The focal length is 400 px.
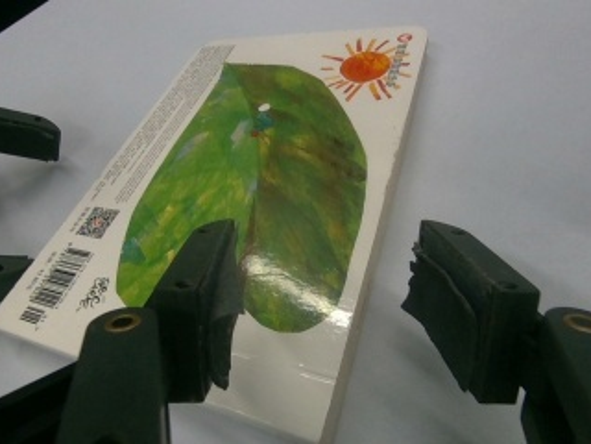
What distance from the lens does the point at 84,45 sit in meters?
0.302

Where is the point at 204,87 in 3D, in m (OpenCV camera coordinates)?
(-0.047, -0.069, 0.207)

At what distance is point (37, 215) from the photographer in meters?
0.200

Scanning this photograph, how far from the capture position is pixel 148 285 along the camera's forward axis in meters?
0.125

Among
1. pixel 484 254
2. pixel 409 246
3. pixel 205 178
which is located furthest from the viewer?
pixel 205 178

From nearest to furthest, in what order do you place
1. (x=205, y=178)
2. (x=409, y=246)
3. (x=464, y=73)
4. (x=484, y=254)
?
1. (x=484, y=254)
2. (x=409, y=246)
3. (x=205, y=178)
4. (x=464, y=73)

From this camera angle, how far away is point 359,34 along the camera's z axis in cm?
20.5

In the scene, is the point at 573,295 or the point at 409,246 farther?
the point at 409,246

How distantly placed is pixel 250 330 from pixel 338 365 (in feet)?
0.097

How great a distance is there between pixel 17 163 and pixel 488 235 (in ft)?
0.820

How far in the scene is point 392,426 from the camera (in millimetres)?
110

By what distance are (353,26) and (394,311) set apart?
17.0 centimetres

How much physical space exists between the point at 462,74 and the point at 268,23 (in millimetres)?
130

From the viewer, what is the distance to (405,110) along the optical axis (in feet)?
0.543

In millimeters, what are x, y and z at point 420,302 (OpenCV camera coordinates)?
(29, 19, 94)

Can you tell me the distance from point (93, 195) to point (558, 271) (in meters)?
0.179

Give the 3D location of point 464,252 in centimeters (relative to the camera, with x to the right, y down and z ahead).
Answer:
(3.4, 0.6, 8.0)

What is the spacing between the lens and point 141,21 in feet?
0.987

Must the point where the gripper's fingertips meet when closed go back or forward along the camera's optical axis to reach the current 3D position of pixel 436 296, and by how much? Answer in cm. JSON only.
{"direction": "back", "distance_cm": 2.6}

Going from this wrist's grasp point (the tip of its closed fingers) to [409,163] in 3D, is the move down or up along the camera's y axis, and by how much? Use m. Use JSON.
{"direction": "up", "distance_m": 0.030}

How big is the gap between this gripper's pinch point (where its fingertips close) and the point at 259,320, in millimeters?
34

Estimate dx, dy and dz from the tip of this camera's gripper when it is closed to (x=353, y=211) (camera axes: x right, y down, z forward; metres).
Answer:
(0.013, -0.010, 0.031)

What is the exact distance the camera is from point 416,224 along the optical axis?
14.4 cm

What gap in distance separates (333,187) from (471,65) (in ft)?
0.313

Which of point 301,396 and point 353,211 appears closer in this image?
point 301,396

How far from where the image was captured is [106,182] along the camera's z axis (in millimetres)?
178

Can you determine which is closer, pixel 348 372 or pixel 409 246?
pixel 348 372
